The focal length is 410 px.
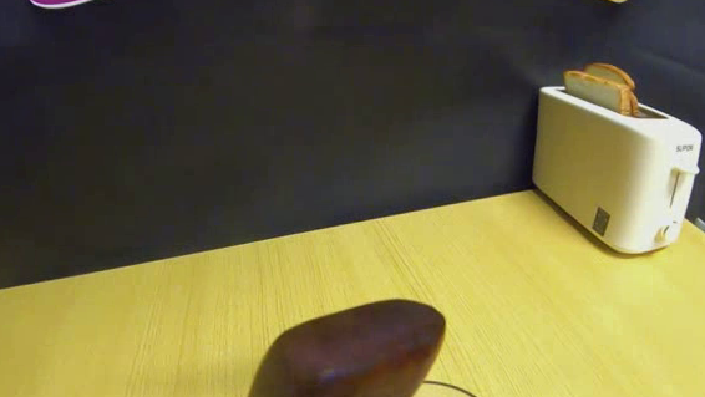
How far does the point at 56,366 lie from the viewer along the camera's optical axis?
0.896 ft

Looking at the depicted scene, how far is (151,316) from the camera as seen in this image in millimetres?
345

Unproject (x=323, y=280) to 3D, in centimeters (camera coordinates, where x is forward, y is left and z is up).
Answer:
(39.2, 2.8, -9.2)

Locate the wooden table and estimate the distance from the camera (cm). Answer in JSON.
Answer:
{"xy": [224, 310], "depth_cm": 35.4}

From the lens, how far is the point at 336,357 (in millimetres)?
61

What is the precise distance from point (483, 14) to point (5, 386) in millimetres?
635

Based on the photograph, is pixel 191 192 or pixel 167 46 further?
pixel 191 192

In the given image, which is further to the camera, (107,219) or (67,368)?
(107,219)

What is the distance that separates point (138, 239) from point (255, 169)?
0.523 feet

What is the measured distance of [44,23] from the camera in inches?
8.00

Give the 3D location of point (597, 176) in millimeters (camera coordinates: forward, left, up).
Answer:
(395, -280, 38)

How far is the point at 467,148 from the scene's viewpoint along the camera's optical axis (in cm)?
46.0

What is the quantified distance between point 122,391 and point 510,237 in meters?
0.437

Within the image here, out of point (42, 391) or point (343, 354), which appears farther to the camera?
point (42, 391)

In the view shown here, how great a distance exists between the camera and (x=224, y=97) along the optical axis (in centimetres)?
32.0

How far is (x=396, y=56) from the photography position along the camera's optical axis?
35.3 centimetres

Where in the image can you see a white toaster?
[615, 162]

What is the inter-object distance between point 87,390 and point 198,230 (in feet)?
0.730

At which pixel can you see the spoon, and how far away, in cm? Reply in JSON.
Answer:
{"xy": [343, 386], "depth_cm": 5.7}

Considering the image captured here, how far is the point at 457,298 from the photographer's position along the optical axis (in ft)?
1.171
